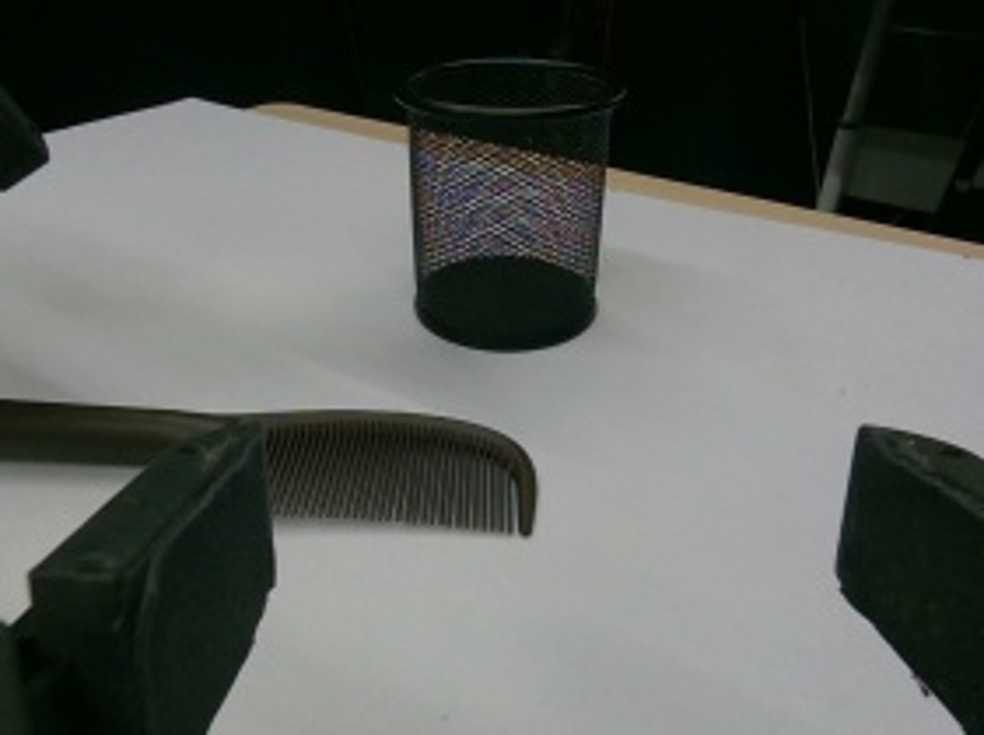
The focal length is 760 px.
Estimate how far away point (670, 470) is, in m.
0.26
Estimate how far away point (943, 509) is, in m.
0.08
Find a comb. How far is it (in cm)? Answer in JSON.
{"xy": [400, 467], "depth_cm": 25.4}
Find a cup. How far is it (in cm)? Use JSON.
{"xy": [509, 113], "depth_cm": 25.9}
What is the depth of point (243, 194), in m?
0.47
